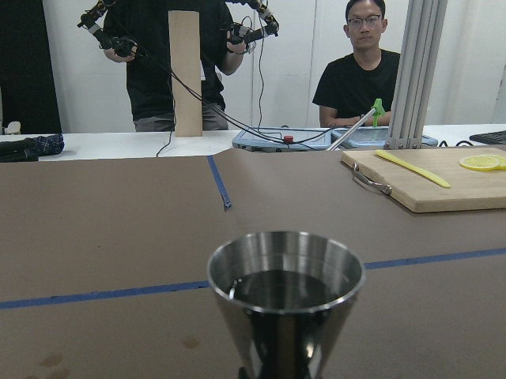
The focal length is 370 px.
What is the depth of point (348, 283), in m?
0.128
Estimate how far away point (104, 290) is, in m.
0.311
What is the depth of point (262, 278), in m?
0.135
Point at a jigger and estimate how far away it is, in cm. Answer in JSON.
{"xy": [285, 286], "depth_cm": 13.6}
